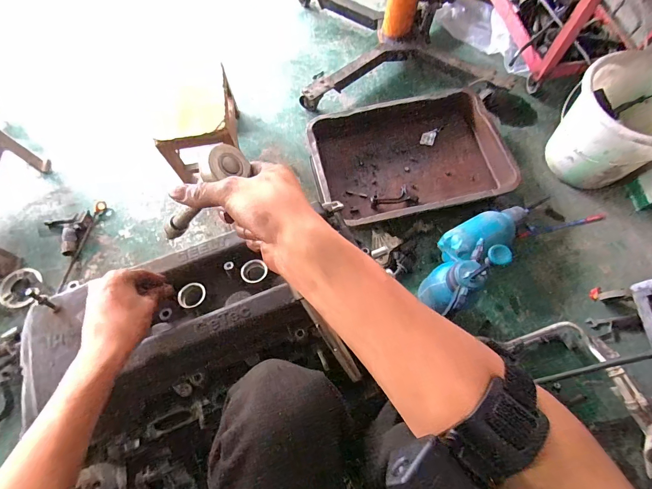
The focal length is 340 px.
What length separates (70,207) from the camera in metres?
1.242

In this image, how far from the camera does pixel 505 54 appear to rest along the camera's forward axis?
1.433 m

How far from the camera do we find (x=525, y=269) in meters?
1.150

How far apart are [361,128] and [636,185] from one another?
3.504ft

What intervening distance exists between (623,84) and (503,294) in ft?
2.694

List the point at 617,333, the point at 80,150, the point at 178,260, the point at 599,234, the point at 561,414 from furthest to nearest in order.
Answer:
1. the point at 80,150
2. the point at 599,234
3. the point at 617,333
4. the point at 178,260
5. the point at 561,414

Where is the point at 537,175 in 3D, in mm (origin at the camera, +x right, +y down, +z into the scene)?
(837, -272, 1367)

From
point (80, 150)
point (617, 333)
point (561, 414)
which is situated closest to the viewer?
point (561, 414)

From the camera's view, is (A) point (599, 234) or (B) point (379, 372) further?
(A) point (599, 234)

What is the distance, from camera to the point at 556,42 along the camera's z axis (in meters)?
1.180

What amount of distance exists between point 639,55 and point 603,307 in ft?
2.652

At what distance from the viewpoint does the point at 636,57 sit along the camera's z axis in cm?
108.4

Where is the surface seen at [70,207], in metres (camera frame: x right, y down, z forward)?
(-0.918, -0.135, 1.239)

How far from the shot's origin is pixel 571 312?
1168 millimetres

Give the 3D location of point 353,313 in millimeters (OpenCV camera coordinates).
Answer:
(18, 46, 229)

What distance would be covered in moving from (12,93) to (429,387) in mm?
1905

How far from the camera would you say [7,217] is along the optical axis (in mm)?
1201

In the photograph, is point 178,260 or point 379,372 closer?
point 379,372

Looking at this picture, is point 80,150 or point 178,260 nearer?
point 178,260

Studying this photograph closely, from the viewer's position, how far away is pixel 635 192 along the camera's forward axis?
1.340 metres

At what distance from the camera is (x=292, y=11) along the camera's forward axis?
1688 mm

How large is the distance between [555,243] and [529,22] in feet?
2.836

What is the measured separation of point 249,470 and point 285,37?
5.705ft
